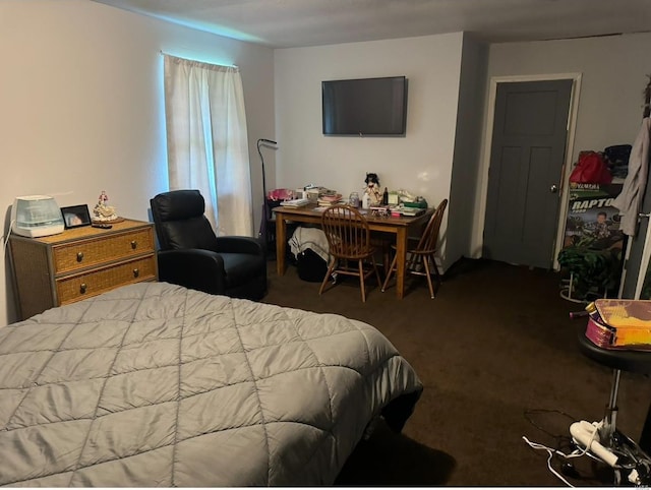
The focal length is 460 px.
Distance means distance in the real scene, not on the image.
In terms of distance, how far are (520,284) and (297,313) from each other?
3.27 metres

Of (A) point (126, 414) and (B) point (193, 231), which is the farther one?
(B) point (193, 231)

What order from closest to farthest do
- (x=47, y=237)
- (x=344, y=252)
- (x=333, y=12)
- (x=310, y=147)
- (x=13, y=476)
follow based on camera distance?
(x=13, y=476) → (x=47, y=237) → (x=333, y=12) → (x=344, y=252) → (x=310, y=147)

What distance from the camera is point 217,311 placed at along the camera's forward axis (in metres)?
2.13

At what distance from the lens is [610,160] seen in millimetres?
4465

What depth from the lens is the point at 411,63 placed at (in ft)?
15.0

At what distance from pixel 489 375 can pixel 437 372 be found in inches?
12.7

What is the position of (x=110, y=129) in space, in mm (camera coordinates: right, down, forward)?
(-1681, -902, 3557)

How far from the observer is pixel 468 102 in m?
4.72

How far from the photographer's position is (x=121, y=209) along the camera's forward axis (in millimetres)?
3730

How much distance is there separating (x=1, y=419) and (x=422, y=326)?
2832mm

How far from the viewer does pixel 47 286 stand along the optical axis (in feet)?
8.96

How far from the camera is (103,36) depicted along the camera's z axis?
3.39 meters

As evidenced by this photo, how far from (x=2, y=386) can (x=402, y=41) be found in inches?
172

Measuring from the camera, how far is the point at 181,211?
3941 mm

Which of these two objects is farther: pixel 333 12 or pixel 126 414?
pixel 333 12

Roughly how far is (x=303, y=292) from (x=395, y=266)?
939mm

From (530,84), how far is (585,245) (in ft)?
5.86

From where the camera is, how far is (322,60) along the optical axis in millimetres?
5035

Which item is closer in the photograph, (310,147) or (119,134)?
(119,134)

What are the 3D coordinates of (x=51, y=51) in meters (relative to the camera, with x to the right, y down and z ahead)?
(-1.84, -1.30, 3.06)

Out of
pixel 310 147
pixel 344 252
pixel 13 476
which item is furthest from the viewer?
pixel 310 147

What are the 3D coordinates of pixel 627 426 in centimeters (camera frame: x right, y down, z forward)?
(159, 96, 239)
